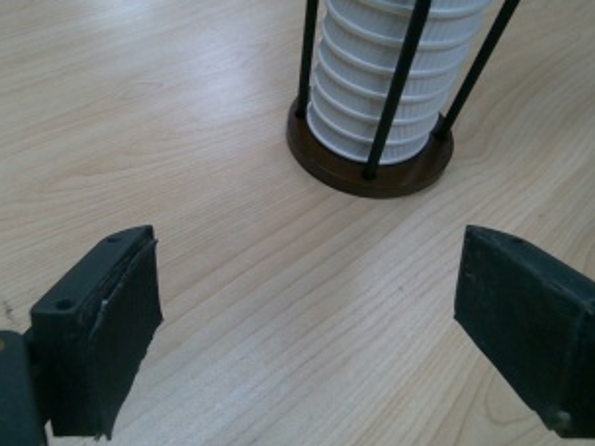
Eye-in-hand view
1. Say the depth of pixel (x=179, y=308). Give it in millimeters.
Estimated at 199 millimeters.
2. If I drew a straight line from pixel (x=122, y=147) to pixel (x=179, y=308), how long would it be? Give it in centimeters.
About 12 centimeters, straight-line.
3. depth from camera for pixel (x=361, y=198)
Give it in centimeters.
It's 26 centimeters away.
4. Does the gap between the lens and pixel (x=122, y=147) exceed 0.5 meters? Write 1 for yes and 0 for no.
0
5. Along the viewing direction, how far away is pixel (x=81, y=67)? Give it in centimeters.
That's 30 centimeters.
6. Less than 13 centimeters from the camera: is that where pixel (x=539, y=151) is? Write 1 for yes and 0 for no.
0
